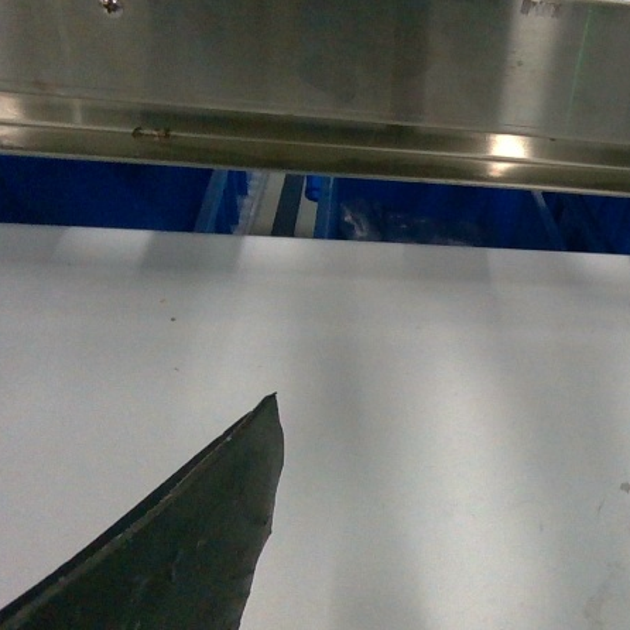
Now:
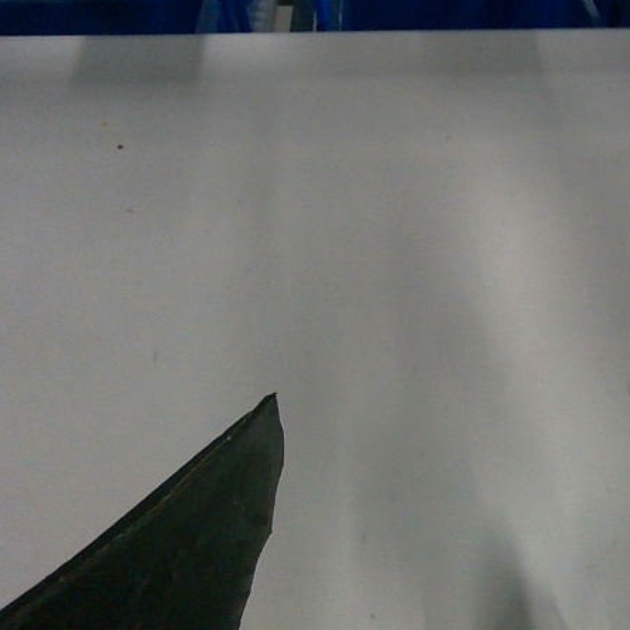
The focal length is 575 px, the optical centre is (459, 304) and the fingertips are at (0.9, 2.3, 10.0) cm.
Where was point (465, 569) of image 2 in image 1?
out of view
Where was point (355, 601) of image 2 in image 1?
out of view
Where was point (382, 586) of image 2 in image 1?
out of view
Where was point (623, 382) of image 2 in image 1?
[536, 521]
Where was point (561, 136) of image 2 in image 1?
[501, 329]
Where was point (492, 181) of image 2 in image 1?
[445, 361]
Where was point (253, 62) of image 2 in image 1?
[277, 259]
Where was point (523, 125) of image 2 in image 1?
[473, 320]
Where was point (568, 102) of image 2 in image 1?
[508, 304]
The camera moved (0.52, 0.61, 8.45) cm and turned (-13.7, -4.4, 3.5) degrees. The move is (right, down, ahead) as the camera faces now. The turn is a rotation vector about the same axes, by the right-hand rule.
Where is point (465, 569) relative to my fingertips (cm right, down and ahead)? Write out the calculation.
Match in image 1: out of view, so can't triangulate
Depth by eye ≈ 17.1 cm
Right of the camera = (x - centre x) × depth / focal length = (465 - 459) × 17.1 / 575 = 0.2 cm
Down from the camera = (y - centre y) × depth / focal length = (569 - 304) × 17.1 / 575 = 7.9 cm
From the fingertips = (right, down, depth) - fingertips = (0.2, 7.9, 17.1) - (0.9, 2.3, 10.0) = (-0.7, 5.6, 7.1) cm
Between the fingers? no
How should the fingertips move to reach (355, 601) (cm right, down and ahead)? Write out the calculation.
Match in image 1: out of view, so can't triangulate
Depth by eye ≈ 16.5 cm
Right of the camera = (x - centre x) × depth / focal length = (355 - 459) × 16.5 / 575 = -3.0 cm
Down from the camera = (y - centre y) × depth / focal length = (601 - 304) × 16.5 / 575 = 8.5 cm
From the fingertips = (right, down, depth) - fingertips = (-3.0, 8.5, 16.5) - (0.9, 2.3, 10.0) = (-3.9, 6.2, 6.5) cm
Between the fingers? no
